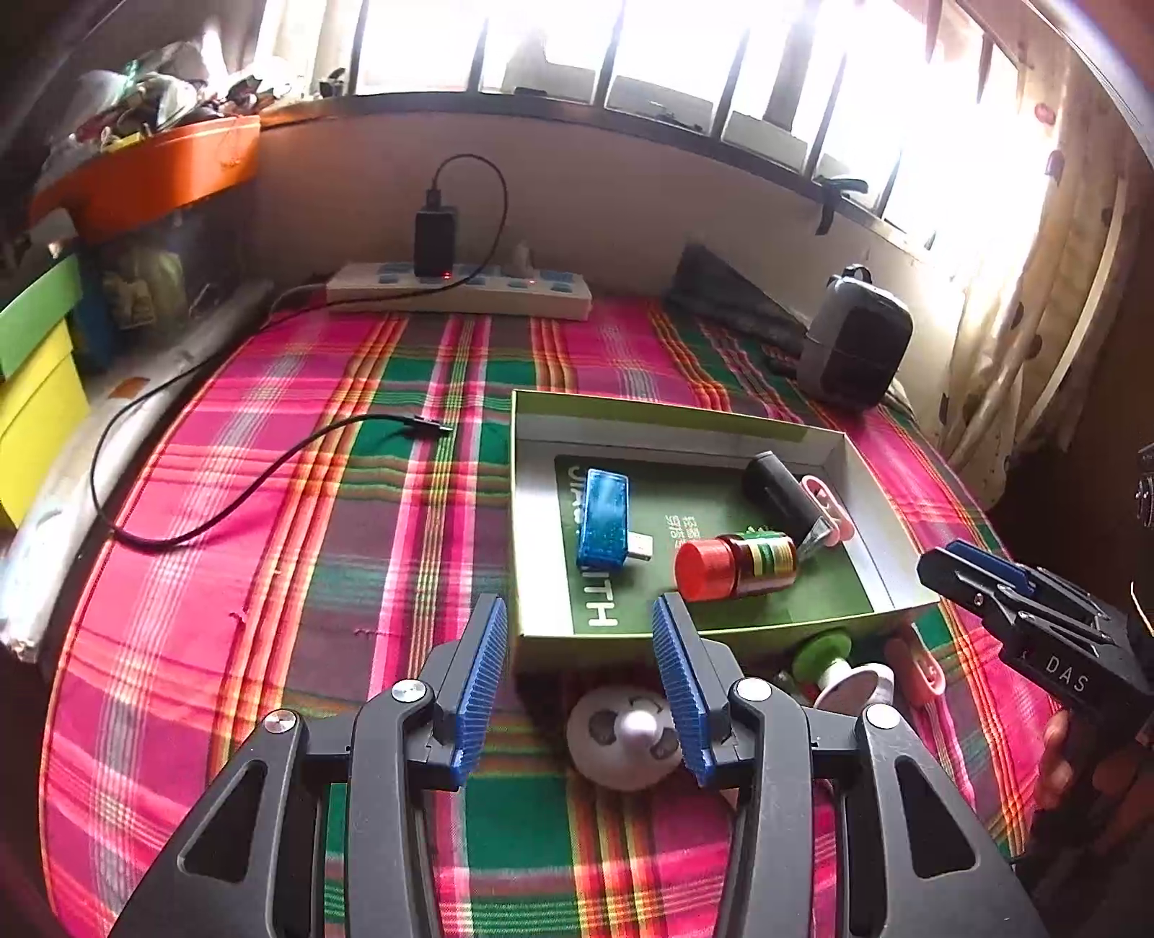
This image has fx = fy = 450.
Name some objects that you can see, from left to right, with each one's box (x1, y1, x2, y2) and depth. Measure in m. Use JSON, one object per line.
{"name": "white power strip", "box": [326, 263, 591, 321], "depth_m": 0.389}
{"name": "black power adapter", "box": [413, 180, 457, 278], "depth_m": 0.339}
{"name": "green cardboard box", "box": [511, 391, 938, 670], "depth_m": 0.275}
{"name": "white round plastic object", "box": [566, 685, 681, 792], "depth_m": 0.137}
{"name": "blue USB device", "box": [577, 468, 653, 571], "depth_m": 0.204}
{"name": "red-capped bottle", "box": [674, 531, 798, 602], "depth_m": 0.190}
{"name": "pink plastic clip", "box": [801, 475, 856, 547], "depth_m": 0.260}
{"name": "white round plastic object", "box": [814, 659, 894, 716], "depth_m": 0.150}
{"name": "pink plastic clip", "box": [885, 623, 946, 706], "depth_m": 0.176}

